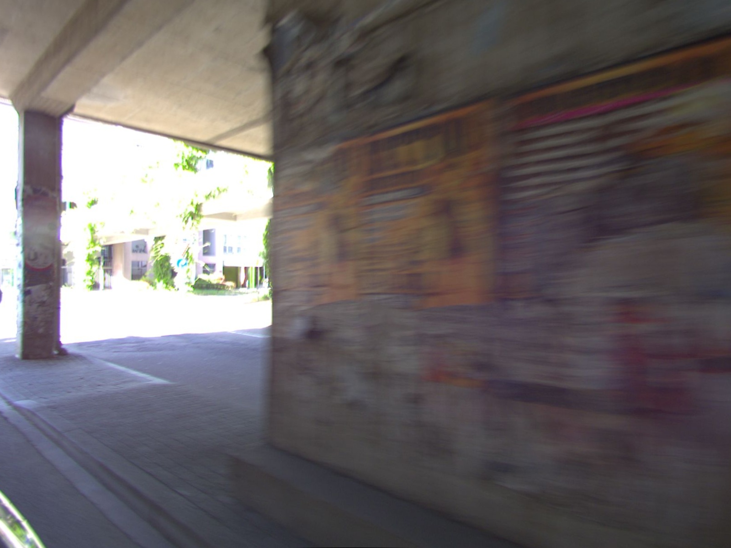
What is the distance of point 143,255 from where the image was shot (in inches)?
1685

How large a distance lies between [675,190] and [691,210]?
8 centimetres

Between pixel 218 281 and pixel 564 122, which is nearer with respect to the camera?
pixel 564 122

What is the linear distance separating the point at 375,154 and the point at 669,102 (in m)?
1.26

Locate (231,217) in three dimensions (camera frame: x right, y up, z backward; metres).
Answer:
(-7.95, 3.26, -26.71)

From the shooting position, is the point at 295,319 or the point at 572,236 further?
the point at 295,319

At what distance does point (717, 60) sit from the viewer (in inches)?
57.7

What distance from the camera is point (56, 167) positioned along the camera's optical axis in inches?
322

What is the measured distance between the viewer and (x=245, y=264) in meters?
50.0

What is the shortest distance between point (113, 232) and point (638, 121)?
37213 mm

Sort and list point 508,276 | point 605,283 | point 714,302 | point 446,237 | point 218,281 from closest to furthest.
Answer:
point 714,302 < point 605,283 < point 508,276 < point 446,237 < point 218,281

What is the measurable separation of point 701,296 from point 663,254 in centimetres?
17

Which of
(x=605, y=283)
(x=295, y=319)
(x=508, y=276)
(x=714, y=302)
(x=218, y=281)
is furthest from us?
(x=218, y=281)

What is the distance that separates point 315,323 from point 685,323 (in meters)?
13.2

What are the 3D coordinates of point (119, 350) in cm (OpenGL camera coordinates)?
(-530, -161, -968)

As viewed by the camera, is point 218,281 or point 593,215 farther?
point 218,281

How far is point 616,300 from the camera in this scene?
1.65 meters

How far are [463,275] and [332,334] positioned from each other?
36.3 feet

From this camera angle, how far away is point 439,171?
6.87ft

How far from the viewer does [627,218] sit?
162cm

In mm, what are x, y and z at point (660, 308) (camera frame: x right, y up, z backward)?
(994, -111, -1563)

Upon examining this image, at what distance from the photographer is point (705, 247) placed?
58.4 inches

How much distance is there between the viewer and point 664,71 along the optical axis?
60.6 inches
